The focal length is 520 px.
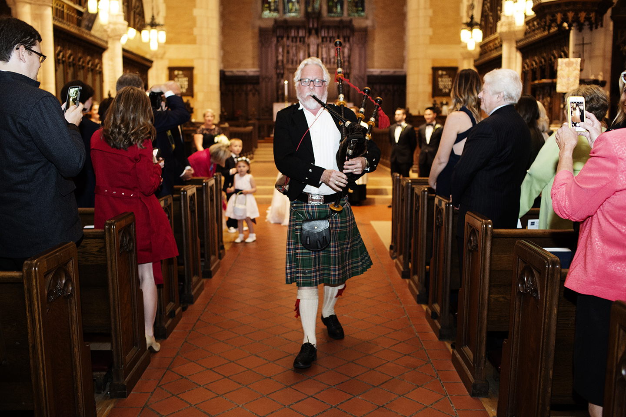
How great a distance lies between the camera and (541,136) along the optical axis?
14.7 feet

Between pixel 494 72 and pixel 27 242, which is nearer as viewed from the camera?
pixel 27 242

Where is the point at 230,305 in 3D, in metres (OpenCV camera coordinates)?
(-0.70, 0.83, 4.43)

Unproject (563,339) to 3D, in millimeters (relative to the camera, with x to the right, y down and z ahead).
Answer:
(1098, 577, 2271)

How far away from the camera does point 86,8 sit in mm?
11016

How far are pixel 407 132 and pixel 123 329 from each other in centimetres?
667

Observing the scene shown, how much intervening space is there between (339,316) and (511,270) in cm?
167

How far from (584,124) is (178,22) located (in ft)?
57.5

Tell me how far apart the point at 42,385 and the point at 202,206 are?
11.0 feet

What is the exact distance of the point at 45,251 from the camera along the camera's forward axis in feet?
6.69

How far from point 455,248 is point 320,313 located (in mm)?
1207

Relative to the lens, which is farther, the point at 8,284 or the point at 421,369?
the point at 421,369

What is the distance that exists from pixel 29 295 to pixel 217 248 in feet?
12.6

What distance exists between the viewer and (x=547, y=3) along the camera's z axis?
309 inches

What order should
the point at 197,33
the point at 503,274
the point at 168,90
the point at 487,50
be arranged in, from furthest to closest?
the point at 197,33 > the point at 487,50 > the point at 168,90 > the point at 503,274

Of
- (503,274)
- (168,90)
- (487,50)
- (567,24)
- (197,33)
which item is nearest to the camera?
(503,274)

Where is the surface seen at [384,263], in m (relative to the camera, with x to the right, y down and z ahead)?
(0.80, 0.62, 5.82)

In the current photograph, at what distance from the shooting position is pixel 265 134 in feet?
60.6

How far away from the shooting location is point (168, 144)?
4426 millimetres

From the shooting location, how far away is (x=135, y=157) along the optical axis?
3088mm

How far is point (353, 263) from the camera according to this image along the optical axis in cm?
340

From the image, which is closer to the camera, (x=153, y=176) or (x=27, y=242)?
(x=27, y=242)

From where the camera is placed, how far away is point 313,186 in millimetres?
3035
